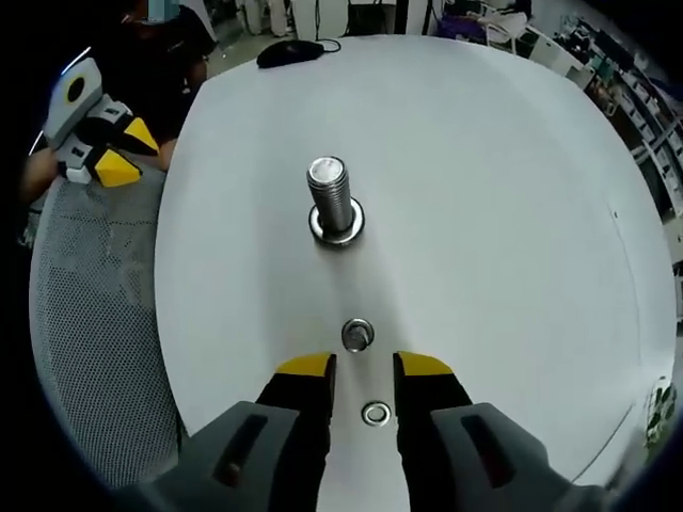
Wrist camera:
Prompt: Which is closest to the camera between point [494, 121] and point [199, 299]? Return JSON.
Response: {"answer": "point [199, 299]"}

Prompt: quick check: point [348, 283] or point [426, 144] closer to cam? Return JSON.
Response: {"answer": "point [348, 283]"}

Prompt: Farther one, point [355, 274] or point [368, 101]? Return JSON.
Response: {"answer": "point [368, 101]"}

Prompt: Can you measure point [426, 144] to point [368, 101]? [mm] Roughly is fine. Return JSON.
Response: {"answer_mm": 85}

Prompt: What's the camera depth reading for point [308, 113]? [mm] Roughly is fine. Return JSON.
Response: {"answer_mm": 203}

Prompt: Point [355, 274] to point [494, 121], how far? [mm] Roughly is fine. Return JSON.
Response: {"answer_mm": 246}

